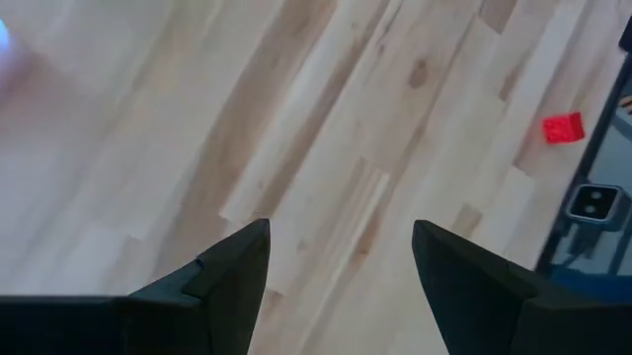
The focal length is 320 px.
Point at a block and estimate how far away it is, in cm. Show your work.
Position in the image: (563, 126)
Opposite edges: (560, 114), (566, 142)
Size in pixels = sqrt((566 - 560)**2 + (142 - 114)**2) = 29 px
True size ~ 3.3 cm
Distance = focal length * true size / size in pixels = 320 * 3.3 / 29 = 36.4 cm
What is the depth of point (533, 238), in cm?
38.8
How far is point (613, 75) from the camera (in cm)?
41.8
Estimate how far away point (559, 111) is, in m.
0.39
